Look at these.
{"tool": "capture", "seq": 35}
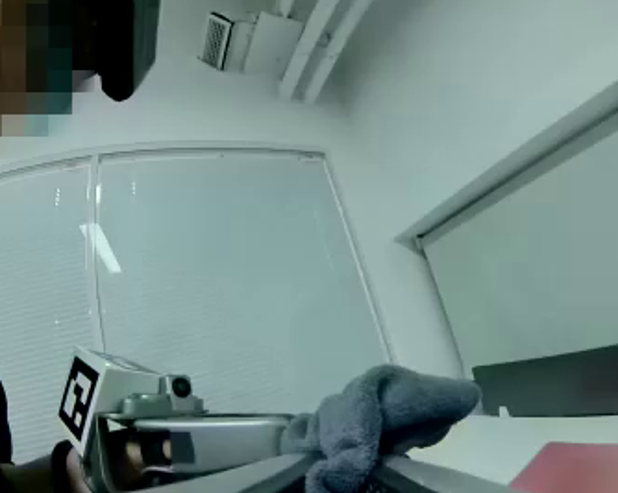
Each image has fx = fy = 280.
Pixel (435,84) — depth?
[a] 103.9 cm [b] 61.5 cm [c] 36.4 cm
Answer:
[a] 103.9 cm
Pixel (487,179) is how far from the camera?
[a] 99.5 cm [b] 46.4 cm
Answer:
[a] 99.5 cm
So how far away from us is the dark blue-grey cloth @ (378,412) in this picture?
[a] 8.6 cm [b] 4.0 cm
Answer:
[a] 8.6 cm
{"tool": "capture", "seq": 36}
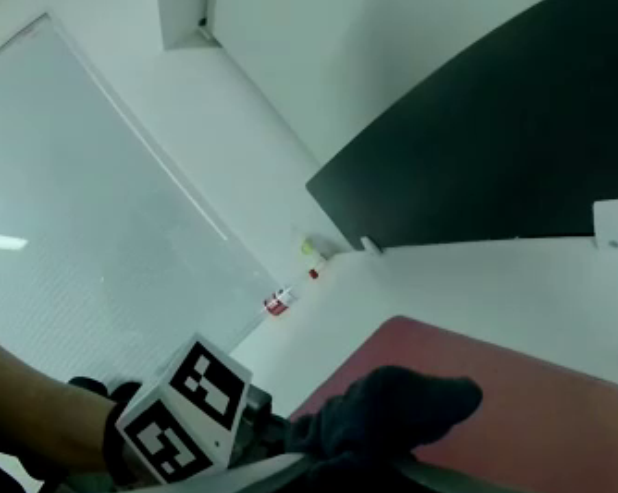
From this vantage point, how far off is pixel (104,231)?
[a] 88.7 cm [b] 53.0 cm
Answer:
[a] 88.7 cm
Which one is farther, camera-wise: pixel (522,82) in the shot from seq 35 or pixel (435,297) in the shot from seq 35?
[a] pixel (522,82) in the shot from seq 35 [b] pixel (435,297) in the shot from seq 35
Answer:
[b] pixel (435,297) in the shot from seq 35
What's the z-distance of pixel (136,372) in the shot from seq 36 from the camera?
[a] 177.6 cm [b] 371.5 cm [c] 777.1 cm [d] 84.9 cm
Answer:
[d] 84.9 cm
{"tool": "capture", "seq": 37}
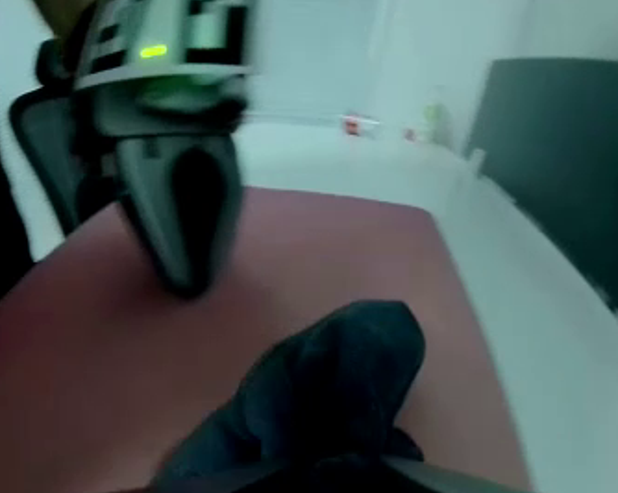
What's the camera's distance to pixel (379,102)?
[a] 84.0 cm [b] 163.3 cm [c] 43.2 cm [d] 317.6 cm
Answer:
[a] 84.0 cm
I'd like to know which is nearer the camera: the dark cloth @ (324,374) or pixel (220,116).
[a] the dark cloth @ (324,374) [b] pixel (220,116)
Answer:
[a] the dark cloth @ (324,374)
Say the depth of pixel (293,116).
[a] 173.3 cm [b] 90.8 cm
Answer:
[b] 90.8 cm
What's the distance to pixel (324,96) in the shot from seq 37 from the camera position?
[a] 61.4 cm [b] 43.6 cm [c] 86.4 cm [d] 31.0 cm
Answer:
[c] 86.4 cm
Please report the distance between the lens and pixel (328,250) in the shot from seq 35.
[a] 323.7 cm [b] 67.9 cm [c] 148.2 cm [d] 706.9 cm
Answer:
[c] 148.2 cm
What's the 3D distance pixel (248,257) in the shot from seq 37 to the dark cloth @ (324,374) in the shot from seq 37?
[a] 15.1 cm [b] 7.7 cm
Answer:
[a] 15.1 cm
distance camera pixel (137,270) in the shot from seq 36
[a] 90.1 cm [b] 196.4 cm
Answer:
[a] 90.1 cm
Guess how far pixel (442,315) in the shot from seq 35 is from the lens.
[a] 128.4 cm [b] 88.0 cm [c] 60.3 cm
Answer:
[a] 128.4 cm
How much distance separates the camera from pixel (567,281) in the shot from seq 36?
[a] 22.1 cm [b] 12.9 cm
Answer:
[a] 22.1 cm
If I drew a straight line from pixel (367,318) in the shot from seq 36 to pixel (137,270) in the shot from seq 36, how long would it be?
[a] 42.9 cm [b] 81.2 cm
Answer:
[b] 81.2 cm
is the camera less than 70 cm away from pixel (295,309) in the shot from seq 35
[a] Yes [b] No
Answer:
[b] No
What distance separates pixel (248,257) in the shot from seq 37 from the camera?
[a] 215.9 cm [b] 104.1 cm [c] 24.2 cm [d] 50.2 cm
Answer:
[c] 24.2 cm
